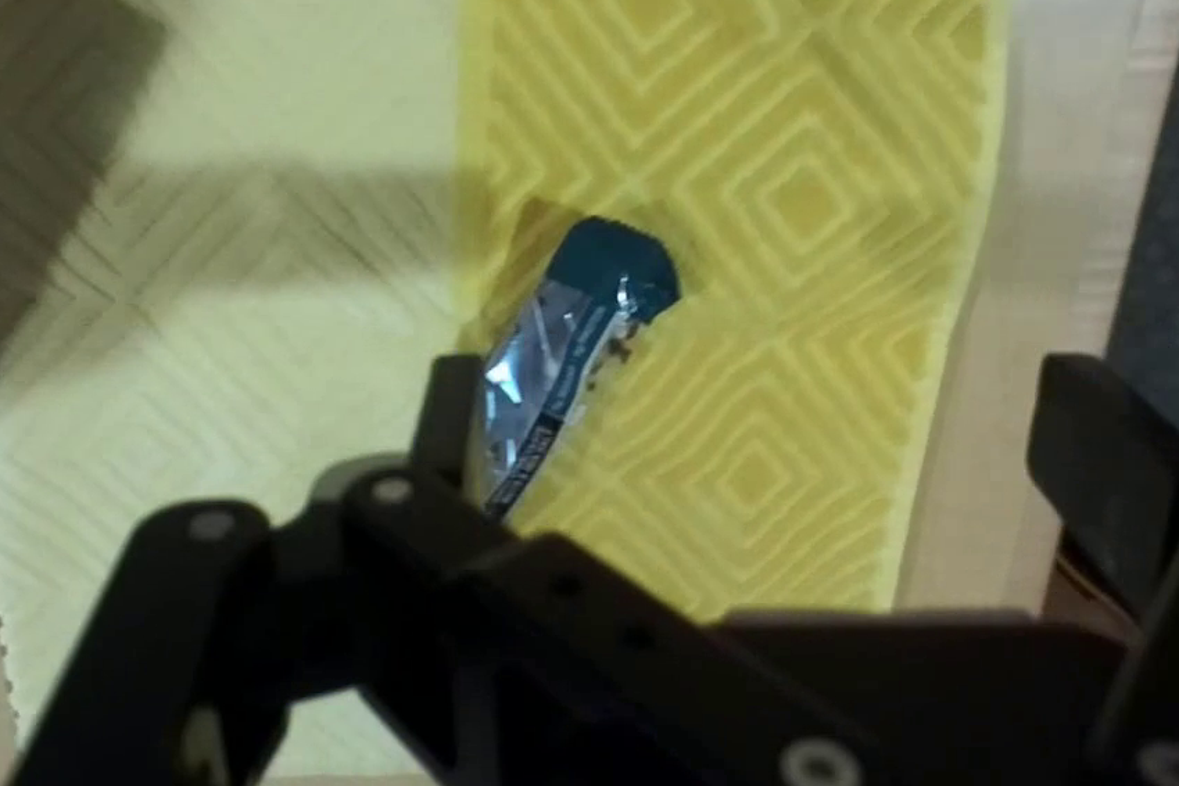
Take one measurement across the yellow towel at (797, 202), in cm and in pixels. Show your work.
Real size: about 16.7 cm
Endpoints: (468, 193), (985, 208)
Apparent size = sqrt((985 - 468)^2 + (208 - 193)^2) = 517 px
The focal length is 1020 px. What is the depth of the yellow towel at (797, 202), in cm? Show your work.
Depth = focal length * real size / apparent size = 1020 * 16.7 / 517 = 32.9 cm
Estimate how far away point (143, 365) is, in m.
0.335
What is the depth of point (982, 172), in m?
0.326
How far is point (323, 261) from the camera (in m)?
0.329
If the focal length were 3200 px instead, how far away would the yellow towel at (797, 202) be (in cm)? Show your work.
Depth = focal length * real size / apparent size = 3200 * 16.7 / 517 = 103.4 cm
